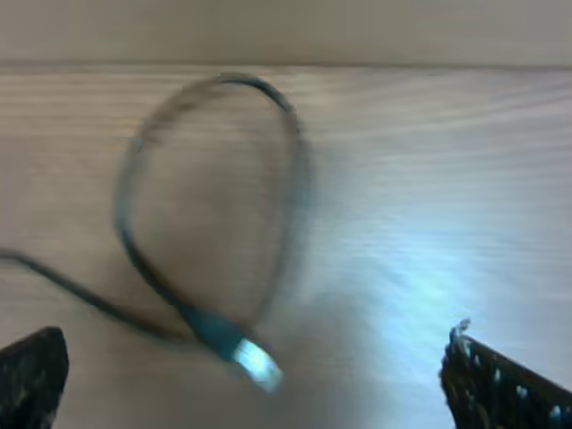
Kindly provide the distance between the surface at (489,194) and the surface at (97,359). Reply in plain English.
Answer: The distance is about 22.1 centimeters.
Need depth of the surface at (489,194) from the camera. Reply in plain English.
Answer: Close to 20.5 centimeters.
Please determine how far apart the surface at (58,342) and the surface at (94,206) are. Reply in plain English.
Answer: Best guess: 14.0 centimeters.
